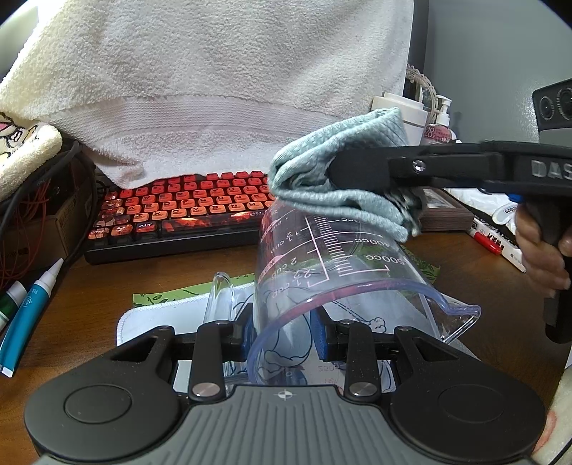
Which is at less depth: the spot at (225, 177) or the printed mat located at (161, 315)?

The printed mat located at (161, 315)

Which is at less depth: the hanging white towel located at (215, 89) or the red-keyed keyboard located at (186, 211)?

The red-keyed keyboard

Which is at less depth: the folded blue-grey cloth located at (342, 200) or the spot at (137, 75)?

The folded blue-grey cloth located at (342, 200)

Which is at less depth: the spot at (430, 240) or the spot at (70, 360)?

The spot at (70, 360)

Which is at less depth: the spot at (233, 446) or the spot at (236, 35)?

The spot at (233, 446)

